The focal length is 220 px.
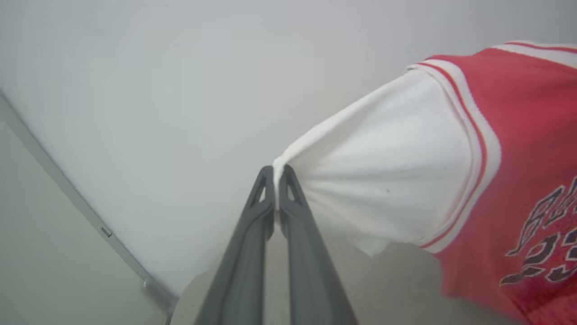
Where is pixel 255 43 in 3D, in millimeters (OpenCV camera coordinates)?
(-68, -244, 471)

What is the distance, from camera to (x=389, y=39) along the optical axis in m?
0.489

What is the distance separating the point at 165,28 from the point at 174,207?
1.479 feet

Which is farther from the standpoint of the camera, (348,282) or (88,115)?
(88,115)

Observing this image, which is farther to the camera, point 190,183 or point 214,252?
point 214,252

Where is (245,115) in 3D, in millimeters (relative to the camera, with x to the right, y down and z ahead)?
(-101, -99, 533)

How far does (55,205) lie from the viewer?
18.98 inches

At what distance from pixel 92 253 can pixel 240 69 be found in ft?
1.963

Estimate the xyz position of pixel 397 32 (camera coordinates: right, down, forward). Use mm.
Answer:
(247, -277, 485)

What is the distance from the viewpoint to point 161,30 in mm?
447

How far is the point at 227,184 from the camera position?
605mm

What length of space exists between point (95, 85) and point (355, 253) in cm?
66.9

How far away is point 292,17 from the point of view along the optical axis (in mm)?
457

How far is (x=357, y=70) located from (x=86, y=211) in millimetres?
769

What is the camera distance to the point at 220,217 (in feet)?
2.126

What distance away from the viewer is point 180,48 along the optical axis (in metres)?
0.463

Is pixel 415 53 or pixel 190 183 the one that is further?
pixel 190 183

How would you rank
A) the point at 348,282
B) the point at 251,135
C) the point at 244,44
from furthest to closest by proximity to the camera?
1. the point at 251,135
2. the point at 244,44
3. the point at 348,282

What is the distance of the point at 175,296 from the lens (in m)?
0.781

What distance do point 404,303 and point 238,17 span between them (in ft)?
1.971

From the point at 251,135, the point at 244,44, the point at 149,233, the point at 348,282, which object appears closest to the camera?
the point at 348,282

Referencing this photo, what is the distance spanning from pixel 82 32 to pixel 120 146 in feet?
0.838

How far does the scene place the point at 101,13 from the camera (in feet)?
1.391
